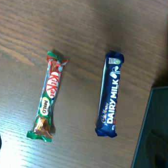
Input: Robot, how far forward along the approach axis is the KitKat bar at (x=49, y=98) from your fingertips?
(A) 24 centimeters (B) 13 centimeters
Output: (B) 13 centimeters
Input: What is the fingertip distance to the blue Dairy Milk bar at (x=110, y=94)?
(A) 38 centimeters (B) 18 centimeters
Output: (B) 18 centimeters
